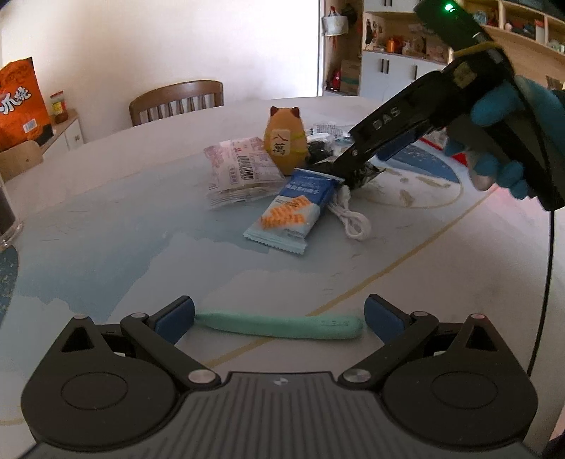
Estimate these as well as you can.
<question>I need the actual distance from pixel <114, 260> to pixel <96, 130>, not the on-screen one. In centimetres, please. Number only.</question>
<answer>110.9</answer>
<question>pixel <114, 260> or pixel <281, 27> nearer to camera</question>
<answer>pixel <114, 260></answer>
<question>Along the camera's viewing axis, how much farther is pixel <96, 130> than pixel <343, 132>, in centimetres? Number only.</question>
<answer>53.0</answer>
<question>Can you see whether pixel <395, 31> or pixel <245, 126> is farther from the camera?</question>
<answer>pixel <395, 31></answer>
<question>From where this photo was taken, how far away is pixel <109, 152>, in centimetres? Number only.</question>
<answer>39.5</answer>
